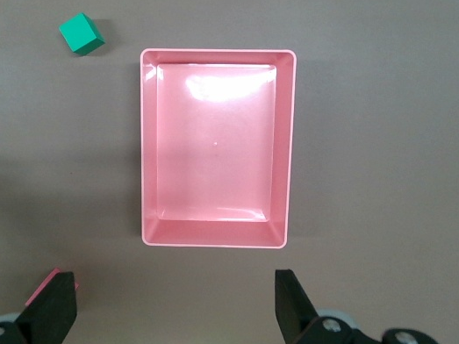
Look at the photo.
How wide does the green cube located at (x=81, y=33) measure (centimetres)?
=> 5.5
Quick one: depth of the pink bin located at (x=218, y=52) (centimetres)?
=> 53.0
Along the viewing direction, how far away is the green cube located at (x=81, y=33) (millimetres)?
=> 566
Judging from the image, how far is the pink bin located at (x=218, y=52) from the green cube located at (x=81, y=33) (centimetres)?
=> 23.3
